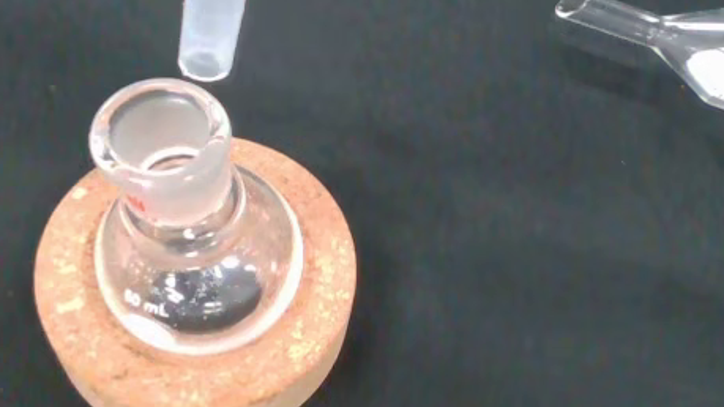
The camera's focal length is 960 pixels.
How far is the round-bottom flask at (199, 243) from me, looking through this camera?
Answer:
26.5cm
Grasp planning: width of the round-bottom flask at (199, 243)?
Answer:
5.4cm
